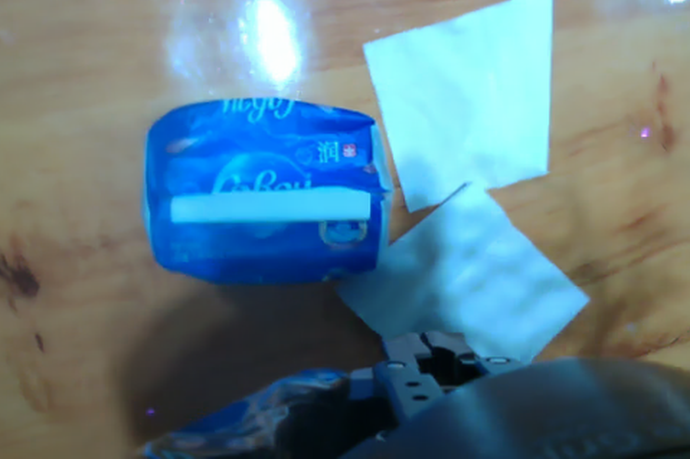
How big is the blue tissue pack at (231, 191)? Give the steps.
Real size ~ 14.4 cm
Endpoints: (146, 191), (389, 191)
Size in pixels = 389 - 146 = 243 px
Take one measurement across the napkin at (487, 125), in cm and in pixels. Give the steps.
Real size ~ 11.6 cm
Endpoints: (457, 17), (504, 185)
Size in pixels = sqrt((504 - 457)**2 + (185 - 17)**2) = 174 px
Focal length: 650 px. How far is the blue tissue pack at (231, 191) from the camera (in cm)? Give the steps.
Depth = focal length * real size / size in pixels = 650 * 14.4 / 243 = 38.5 cm
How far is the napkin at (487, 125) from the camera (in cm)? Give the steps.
Depth = focal length * real size / size in pixels = 650 * 11.6 / 174 = 43.3 cm
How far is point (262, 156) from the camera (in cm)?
39.0
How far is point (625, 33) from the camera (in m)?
0.440
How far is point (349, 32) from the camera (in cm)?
42.2
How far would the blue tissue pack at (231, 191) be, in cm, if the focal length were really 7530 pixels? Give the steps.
Depth = focal length * real size / size in pixels = 7530 * 14.4 / 243 = 446.2 cm
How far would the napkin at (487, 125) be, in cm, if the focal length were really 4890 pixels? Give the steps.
Depth = focal length * real size / size in pixels = 4890 * 11.6 / 174 = 326.0 cm
